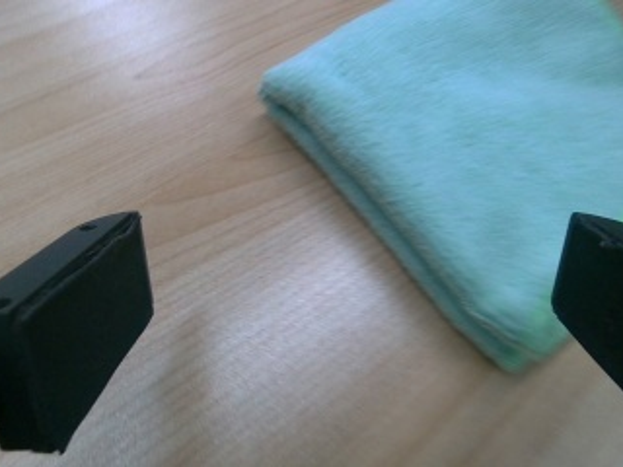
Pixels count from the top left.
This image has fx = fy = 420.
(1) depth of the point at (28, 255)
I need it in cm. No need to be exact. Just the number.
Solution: 13
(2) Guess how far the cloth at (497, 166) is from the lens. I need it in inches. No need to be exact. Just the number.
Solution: 5
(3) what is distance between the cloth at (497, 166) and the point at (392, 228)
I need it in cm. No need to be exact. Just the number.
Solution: 4
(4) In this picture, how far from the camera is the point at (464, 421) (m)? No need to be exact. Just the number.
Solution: 0.11
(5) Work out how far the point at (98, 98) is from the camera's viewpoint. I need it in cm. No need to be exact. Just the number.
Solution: 16
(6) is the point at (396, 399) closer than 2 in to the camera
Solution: no
